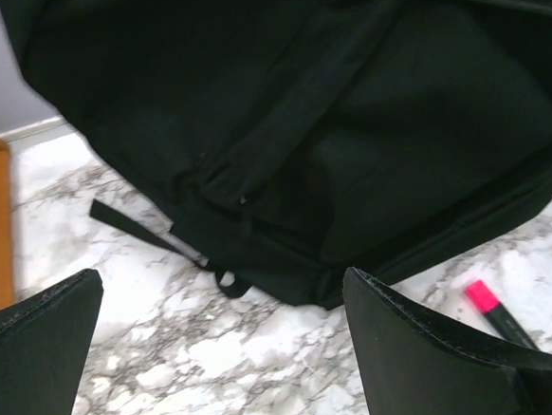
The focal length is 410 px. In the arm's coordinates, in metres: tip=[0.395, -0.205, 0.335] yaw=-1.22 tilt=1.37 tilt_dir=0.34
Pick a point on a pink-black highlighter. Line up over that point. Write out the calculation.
Pink-black highlighter: pixel (481, 296)
Spot straight below the gripper: (205, 388)
Offset right in the image ~ 0.322 m
Offset up in the image ~ 0.100 m
Image right, in the arm's axes = (cos(yaw), sin(yaw)) = (cos(-1.22), sin(-1.22)) = (0.344, -0.939)
Image up, in the arm's axes = (-sin(yaw), cos(yaw)) = (0.939, 0.344)
Move = offset right * image right + offset up * image up = 0.322 * (0.344, -0.939) + 0.100 * (0.939, 0.344) = (0.205, -0.268) m
New position = tip + move = (0.395, -0.205) + (0.205, -0.268) = (0.600, -0.473) m
Length of the move = sqrt(0.205**2 + (-0.268)**2) = 0.337 m
Lined up before moving (within 0.02 m)? 0.337 >= 0.02, so no
